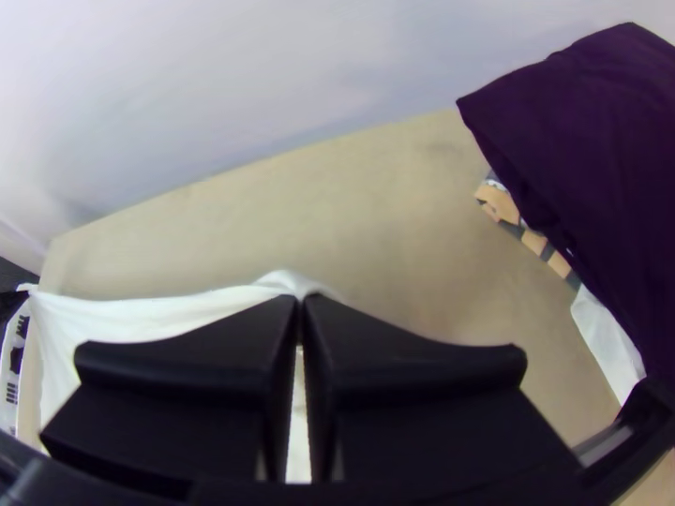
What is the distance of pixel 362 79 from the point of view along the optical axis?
1.049ft

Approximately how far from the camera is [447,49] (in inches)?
10.78

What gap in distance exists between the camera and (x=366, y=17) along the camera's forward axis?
0.249 metres

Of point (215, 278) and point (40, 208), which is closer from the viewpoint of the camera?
point (215, 278)

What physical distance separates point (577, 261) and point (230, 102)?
38.6 cm

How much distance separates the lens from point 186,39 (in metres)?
0.261

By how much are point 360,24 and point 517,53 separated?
0.179 m

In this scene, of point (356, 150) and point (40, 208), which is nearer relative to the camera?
point (356, 150)

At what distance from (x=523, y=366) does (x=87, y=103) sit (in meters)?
0.525

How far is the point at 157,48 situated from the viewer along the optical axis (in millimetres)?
264

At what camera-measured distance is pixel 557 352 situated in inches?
6.02

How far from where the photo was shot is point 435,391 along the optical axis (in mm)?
41

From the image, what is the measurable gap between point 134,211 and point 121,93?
0.581 feet

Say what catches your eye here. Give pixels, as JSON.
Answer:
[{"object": "cloth", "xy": [132, 316]}]

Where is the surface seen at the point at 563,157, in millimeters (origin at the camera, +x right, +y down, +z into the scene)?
(109, -40, 120)

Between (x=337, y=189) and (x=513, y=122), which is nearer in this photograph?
(x=513, y=122)

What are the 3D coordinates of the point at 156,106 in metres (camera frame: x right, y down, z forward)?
(-0.238, -0.191, 0.344)

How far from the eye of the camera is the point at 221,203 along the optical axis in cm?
32.2
